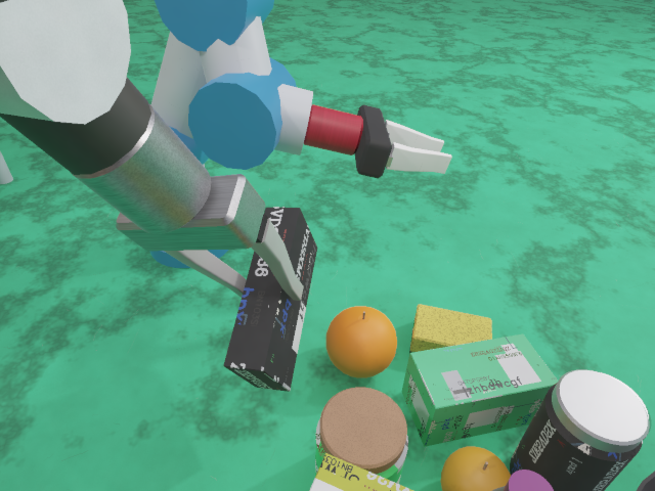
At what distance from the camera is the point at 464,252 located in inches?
28.31

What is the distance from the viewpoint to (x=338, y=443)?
0.362 meters

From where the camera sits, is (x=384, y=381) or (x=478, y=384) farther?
(x=384, y=381)

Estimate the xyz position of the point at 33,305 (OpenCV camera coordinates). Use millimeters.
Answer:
(-399, 81, 603)

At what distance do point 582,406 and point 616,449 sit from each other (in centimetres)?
3.4

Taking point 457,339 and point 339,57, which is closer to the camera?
point 457,339

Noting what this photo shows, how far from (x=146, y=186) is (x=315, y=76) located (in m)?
1.283

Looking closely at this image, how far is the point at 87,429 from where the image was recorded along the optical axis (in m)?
0.465

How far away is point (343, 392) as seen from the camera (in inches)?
15.73

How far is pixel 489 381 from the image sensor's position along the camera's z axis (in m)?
0.441

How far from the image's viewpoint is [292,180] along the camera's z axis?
0.890 m

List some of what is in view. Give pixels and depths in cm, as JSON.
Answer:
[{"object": "sponge", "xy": [446, 328], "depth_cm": 54.3}, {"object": "box", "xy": [475, 388], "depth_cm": 43.4}, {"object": "jar", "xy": [363, 432], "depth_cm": 37.0}]

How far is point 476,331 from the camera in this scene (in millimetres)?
540

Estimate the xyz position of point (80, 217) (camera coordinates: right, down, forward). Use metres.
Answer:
(-0.429, -0.049, 0.770)

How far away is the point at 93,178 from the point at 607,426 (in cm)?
39.1

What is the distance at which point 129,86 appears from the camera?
233 millimetres

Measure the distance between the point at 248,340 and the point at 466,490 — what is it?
0.740 ft

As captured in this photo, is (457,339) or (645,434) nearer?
(645,434)
